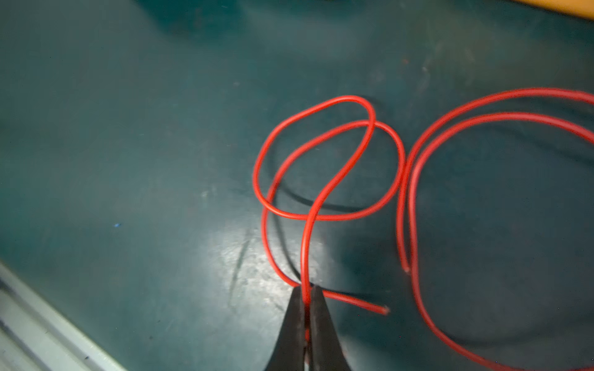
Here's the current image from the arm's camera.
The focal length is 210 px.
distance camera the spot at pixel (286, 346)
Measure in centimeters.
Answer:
6.2 centimeters.
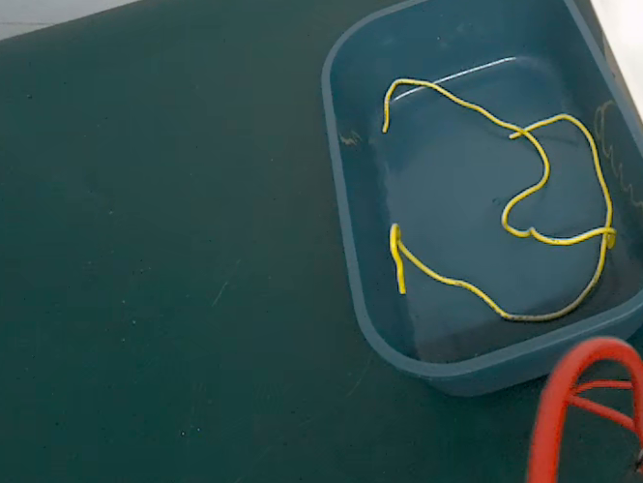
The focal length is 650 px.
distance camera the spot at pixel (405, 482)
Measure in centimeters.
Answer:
34.4 centimeters.
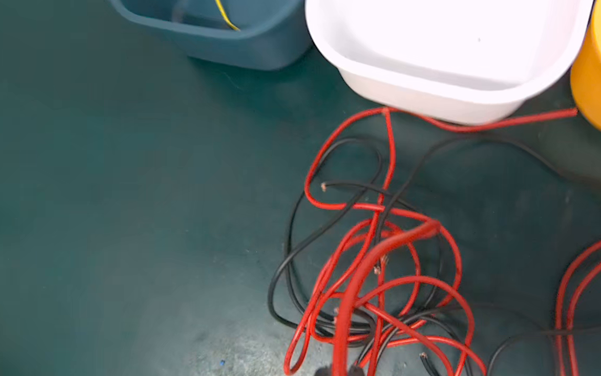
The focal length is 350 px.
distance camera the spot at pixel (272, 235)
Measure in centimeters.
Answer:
27.5 centimeters.
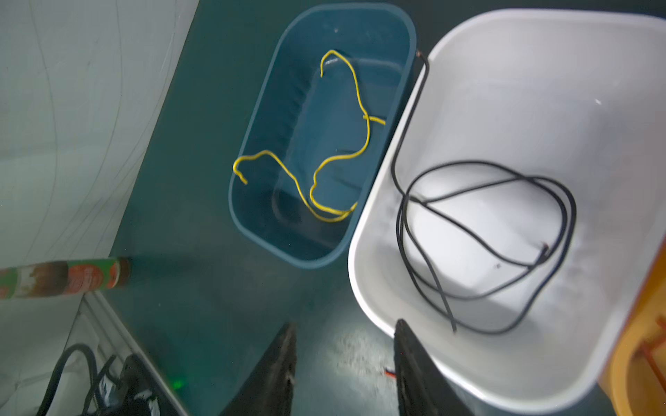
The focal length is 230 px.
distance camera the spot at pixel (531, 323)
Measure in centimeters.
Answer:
18.4 centimeters.
